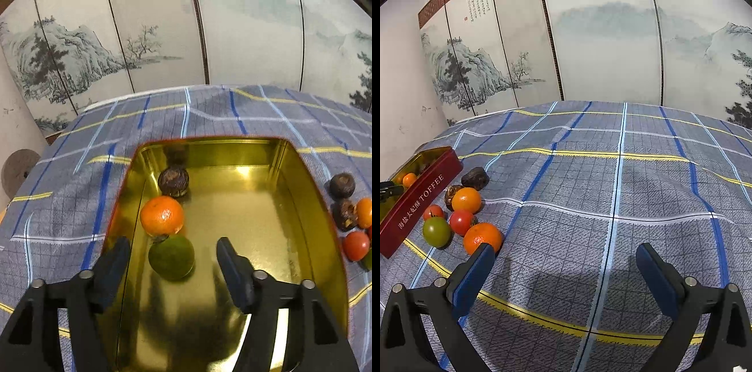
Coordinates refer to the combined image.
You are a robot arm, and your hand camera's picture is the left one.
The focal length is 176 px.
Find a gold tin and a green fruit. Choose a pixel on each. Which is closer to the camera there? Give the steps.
Gold tin: pixel (300, 200), depth: about 14.4 cm
Green fruit: pixel (171, 257), depth: about 12.3 cm
Compare the depths: 12.3 < 14.4
Closer: green fruit
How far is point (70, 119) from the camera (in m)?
1.118
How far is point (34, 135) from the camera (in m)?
1.174
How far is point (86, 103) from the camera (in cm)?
102.1
